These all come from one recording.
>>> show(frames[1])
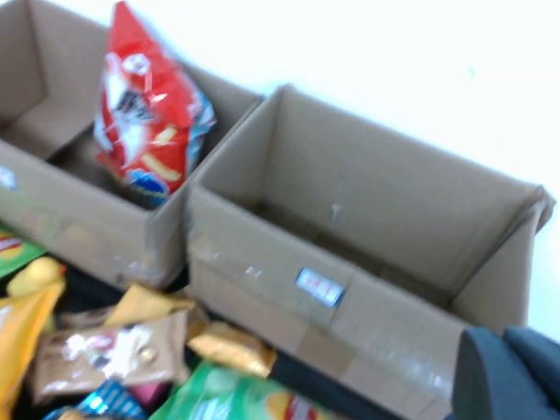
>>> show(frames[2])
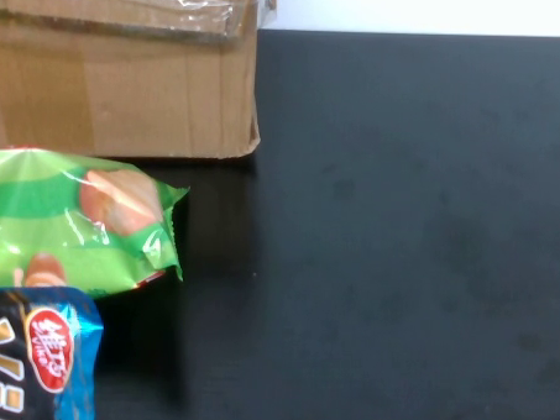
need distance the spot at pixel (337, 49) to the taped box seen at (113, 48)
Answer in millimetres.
221 millimetres or so.
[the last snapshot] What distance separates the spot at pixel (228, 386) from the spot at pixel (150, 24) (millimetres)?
roughly 198 millimetres
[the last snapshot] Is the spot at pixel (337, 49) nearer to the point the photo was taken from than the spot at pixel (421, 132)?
No
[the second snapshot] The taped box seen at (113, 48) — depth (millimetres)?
Its depth is about 425 millimetres.
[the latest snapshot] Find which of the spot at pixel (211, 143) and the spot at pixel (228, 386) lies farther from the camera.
That's the spot at pixel (211, 143).
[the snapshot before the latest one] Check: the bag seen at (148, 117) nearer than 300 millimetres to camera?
No
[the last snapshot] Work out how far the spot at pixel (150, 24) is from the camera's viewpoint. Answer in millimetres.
410 millimetres or so.
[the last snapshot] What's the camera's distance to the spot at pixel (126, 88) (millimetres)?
Estimated at 444 millimetres.
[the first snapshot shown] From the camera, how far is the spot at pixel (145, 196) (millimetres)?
Estimated at 647 millimetres.
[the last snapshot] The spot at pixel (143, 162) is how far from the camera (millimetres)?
Depth: 481 millimetres.
